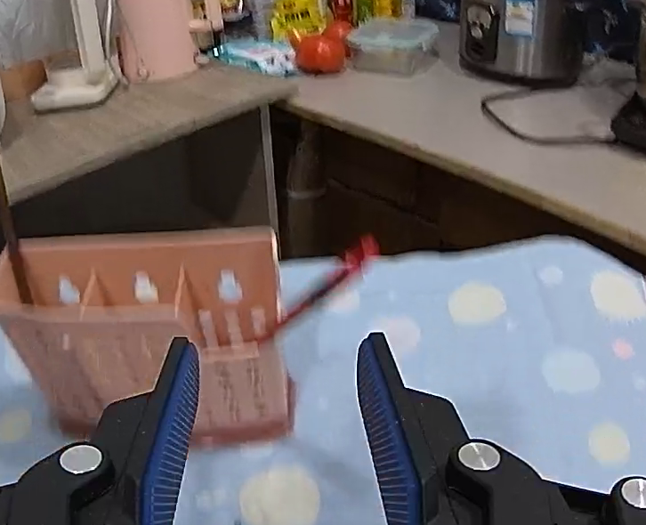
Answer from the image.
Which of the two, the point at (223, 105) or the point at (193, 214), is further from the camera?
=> The point at (193, 214).
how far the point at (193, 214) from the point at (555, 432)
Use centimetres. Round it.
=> 99 centimeters.
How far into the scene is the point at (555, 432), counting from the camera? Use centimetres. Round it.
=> 36 centimeters.
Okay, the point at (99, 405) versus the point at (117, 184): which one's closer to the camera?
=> The point at (99, 405).
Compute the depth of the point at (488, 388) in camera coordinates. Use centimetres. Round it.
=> 40 centimeters.
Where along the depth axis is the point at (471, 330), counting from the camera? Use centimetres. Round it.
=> 45 centimeters.
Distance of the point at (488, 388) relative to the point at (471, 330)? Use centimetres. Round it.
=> 6 centimeters.
